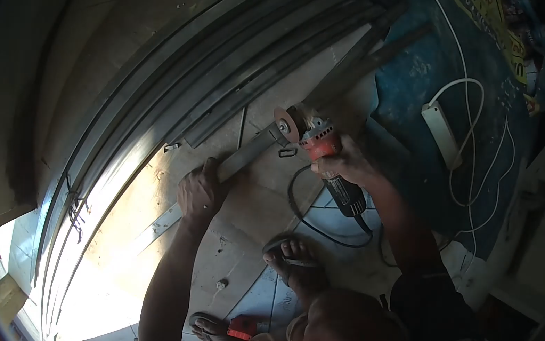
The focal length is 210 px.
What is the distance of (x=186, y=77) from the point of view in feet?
1.247

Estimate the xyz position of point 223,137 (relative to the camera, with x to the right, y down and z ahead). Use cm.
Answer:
(-10.2, -6.8, 43.5)

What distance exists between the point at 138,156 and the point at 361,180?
44.0 cm

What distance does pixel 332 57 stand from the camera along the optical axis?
43.9 cm

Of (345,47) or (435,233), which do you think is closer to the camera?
(345,47)

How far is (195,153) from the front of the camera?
0.429 metres

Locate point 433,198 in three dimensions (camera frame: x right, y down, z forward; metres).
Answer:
(0.511, 0.098, 0.539)

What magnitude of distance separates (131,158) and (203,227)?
8.49 inches

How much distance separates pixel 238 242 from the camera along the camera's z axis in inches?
18.70

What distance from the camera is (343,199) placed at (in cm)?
38.8

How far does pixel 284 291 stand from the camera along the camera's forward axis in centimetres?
53.0

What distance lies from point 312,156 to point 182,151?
0.271 meters

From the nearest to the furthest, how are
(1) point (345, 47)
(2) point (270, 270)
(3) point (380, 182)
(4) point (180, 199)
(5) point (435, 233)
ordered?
(3) point (380, 182), (4) point (180, 199), (1) point (345, 47), (2) point (270, 270), (5) point (435, 233)

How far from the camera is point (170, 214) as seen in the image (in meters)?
0.424

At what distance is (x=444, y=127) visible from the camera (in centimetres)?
44.2

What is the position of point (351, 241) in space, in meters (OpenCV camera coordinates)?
(0.206, 0.191, 0.520)

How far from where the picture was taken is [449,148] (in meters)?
0.470

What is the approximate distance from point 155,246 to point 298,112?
45.0 centimetres

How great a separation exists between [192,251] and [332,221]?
0.335m

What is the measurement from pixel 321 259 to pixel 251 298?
0.227m

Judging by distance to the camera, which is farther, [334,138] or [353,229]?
[353,229]

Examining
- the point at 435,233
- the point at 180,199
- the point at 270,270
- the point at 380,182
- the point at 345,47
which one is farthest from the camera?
the point at 435,233

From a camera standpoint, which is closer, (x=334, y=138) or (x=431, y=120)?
(x=334, y=138)
